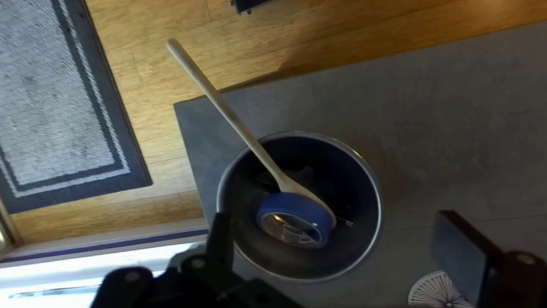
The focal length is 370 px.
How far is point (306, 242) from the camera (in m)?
0.476
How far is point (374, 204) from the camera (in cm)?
42.3
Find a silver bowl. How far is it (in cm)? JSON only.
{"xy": [317, 160], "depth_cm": 45.5}
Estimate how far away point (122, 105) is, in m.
1.401
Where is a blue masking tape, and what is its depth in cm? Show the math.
Position in the image: (292, 218)
Edges: (259, 207), (330, 231)
Size in the image = √((330 − 259)² + (231 − 207)²) = 75 px
True size ≈ 9.0 cm
Distance = focal length × true size / size in the image = 370 × 9.0 / 75 = 44.4 cm
